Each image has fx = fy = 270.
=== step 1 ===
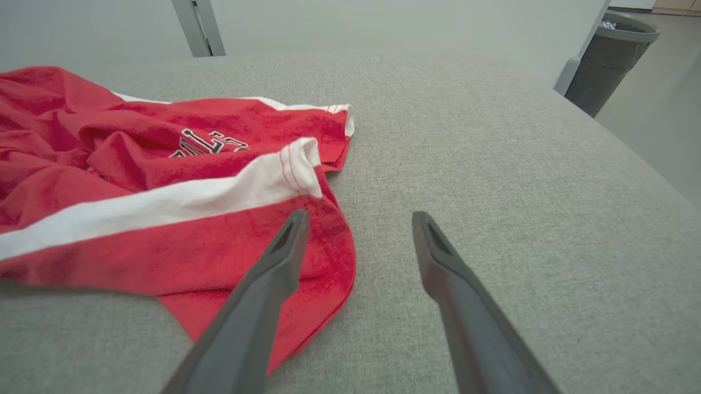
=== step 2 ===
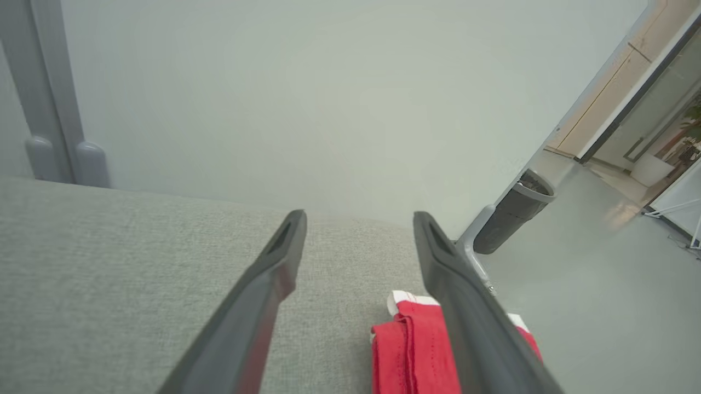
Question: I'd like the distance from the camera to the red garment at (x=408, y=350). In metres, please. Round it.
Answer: 0.16 m

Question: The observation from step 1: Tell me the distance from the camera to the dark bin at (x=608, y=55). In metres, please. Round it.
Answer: 0.77 m

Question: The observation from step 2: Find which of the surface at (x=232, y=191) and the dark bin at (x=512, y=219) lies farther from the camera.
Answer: the dark bin at (x=512, y=219)

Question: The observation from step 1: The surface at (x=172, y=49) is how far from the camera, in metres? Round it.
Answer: 0.61 m

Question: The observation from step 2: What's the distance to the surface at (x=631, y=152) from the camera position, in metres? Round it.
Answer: 3.02 m

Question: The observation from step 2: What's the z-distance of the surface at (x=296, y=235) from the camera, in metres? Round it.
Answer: 0.09 m

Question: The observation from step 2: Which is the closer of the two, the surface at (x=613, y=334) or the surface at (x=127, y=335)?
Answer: the surface at (x=127, y=335)

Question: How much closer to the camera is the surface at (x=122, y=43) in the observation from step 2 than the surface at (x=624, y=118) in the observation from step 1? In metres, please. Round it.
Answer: 0.68 m

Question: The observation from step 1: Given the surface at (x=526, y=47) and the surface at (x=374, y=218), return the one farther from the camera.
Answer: the surface at (x=526, y=47)

